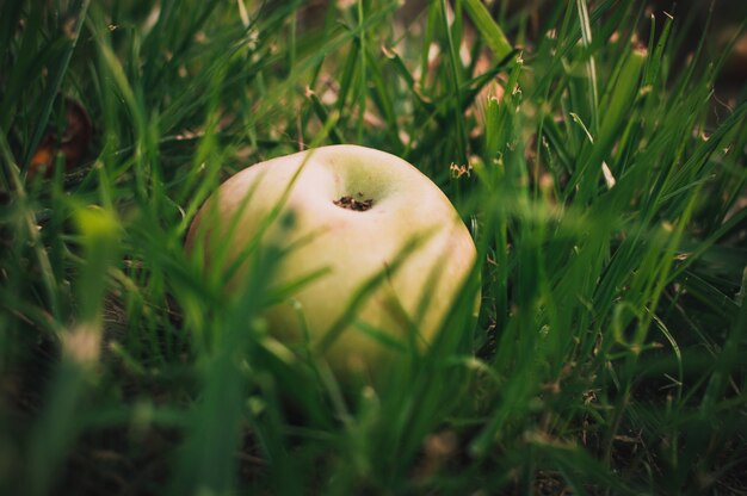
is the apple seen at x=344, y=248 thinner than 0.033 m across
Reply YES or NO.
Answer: NO
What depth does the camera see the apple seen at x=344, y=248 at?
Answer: Estimated at 0.25 m.
